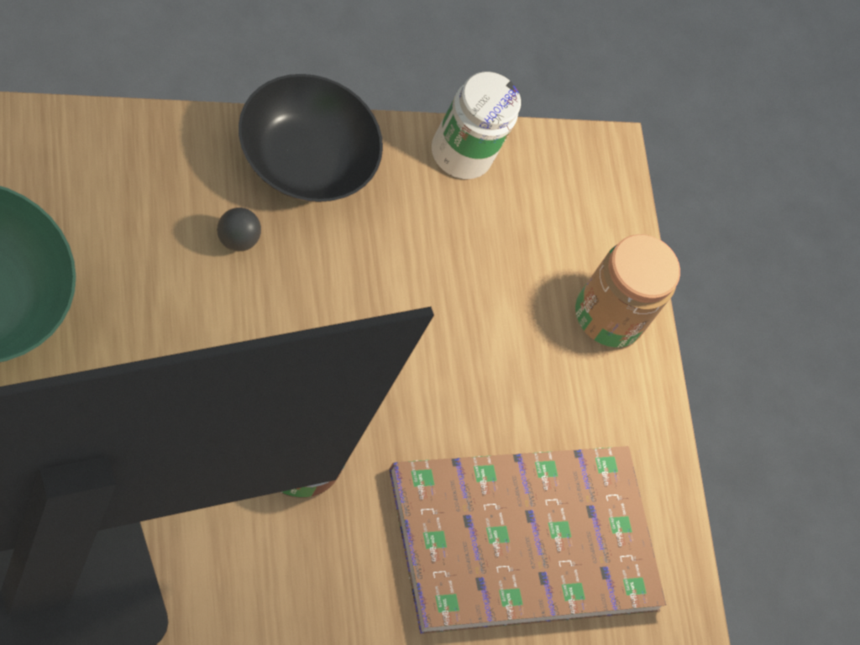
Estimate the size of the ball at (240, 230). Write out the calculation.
Actual span ≈ 4.2 cm
Opposite edges: (223, 213), (254, 244)
Apparent span = √((254 - 223)² + (244 - 213)²) = 44 px
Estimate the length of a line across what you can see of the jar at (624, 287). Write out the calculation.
Actual span ≈ 7.3 cm
Opposite edges: (597, 267), (658, 313)
Apparent span = √((658 - 597)² + (313 - 267)²) = 76 px
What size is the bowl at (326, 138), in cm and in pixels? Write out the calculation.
Actual span ≈ 14.2 cm
Opposite edges: (239, 138), (381, 138)
Apparent span = 381 - 239 = 142 px
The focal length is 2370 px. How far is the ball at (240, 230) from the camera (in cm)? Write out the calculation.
Distance = focal length × actual span / apparent span = 2370 × 4.2 / 44 = 226.2 cm
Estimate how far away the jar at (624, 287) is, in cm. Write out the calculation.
Distance = focal length × actual span / apparent span = 2370 × 7.3 / 76 = 227.6 cm
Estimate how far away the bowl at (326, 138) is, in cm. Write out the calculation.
Distance = focal length × actual span / apparent span = 2370 × 14.2 / 142 = 237.0 cm
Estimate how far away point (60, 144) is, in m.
2.294
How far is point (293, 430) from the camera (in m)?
1.944
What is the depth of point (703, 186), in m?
3.410
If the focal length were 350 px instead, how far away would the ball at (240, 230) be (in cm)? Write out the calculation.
Distance = focal length × actual span / apparent span = 350 × 4.2 / 44 = 33.4 cm
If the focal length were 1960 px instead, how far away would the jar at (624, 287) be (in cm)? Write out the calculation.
Distance = focal length × actual span / apparent span = 1960 × 7.3 / 76 = 188.3 cm
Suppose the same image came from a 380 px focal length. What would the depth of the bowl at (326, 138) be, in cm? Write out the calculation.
Distance = focal length × actual span / apparent span = 380 × 14.2 / 142 = 38.0 cm
